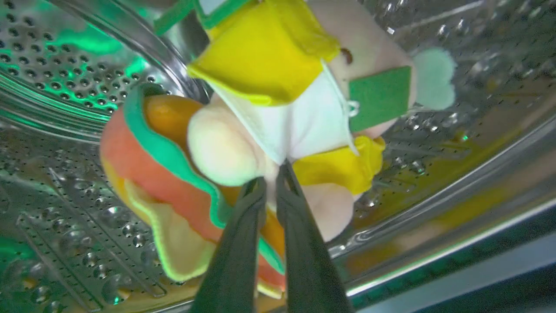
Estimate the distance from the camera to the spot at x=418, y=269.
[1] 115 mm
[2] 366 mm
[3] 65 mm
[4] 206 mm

[1] 115 mm

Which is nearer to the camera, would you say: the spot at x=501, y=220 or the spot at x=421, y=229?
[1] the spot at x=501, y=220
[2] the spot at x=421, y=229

[1] the spot at x=501, y=220

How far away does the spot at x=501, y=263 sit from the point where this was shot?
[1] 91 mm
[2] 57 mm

[1] 91 mm

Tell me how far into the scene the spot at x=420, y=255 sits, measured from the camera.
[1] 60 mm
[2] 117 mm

[2] 117 mm

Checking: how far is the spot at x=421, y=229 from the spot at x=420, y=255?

17 mm

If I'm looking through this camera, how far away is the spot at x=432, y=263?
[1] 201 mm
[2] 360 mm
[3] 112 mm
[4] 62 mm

[3] 112 mm

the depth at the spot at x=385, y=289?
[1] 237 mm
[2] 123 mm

[2] 123 mm

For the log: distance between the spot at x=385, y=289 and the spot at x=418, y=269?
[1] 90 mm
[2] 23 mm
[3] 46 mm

[2] 23 mm

